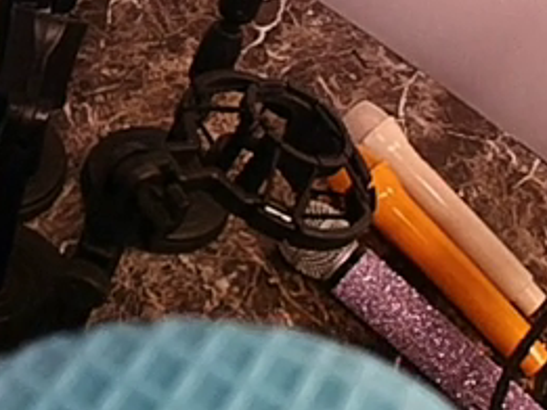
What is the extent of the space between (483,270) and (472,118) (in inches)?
9.78

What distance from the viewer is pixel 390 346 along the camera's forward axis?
1.668 ft

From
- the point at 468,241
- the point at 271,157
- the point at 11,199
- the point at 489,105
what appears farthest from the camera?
the point at 489,105

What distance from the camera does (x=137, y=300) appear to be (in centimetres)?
44.6

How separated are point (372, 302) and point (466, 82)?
453 mm

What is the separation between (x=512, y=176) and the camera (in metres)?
0.73

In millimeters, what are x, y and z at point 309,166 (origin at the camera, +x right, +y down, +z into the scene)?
(14, -15, 286)

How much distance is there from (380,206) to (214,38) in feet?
0.71

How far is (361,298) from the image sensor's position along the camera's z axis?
49.5cm

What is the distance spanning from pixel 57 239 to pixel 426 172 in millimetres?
308

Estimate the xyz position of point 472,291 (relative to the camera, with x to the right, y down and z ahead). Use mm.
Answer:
(156, 68, 545)

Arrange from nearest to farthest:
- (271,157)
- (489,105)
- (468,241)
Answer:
(271,157) < (468,241) < (489,105)

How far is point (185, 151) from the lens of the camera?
10.81 inches

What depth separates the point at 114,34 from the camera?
61.4 cm

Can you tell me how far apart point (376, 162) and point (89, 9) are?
0.29m

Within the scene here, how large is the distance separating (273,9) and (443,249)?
0.34m

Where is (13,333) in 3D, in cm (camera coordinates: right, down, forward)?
(-14.0, 7.2, 37.1)

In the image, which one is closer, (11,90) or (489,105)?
(11,90)

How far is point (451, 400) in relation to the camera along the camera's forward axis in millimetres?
485

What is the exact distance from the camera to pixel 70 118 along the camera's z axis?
525 millimetres

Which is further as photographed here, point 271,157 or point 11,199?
point 11,199

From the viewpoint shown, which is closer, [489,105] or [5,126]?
[5,126]

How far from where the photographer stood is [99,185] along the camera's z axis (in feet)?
0.83
